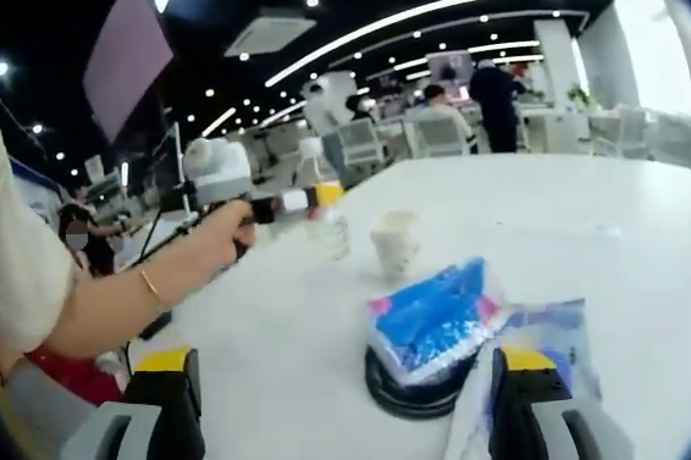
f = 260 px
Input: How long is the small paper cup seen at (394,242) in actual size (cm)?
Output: Approximately 9.7 centimetres
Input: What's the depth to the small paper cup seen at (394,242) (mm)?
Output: Approximately 324 millimetres
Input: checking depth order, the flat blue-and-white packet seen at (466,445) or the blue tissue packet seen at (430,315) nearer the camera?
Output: The flat blue-and-white packet
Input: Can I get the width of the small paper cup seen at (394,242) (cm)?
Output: Approximately 5.7 centimetres
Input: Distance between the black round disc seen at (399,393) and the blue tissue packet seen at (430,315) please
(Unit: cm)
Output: Approximately 7.4 centimetres
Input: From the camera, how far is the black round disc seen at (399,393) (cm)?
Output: Approximately 18.7 centimetres
